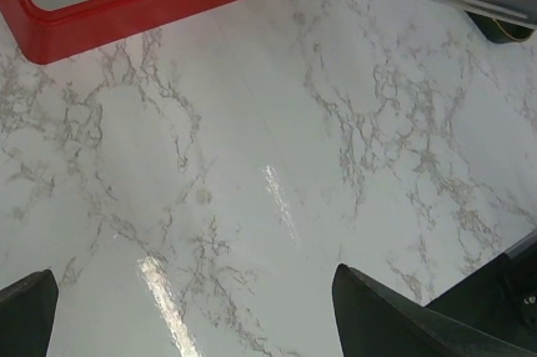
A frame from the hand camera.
Operator: The red box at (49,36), left of the hand or right of it? Answer in a sentence.
Robot: The red box is positioned to the gripper's left.
Operator: how far in front of the tool tip is the red box, along the approach
Answer in inches. Answer in a sentence.
Robot: The remaining forward travel before the fingers are even with the red box is 8.2 inches.
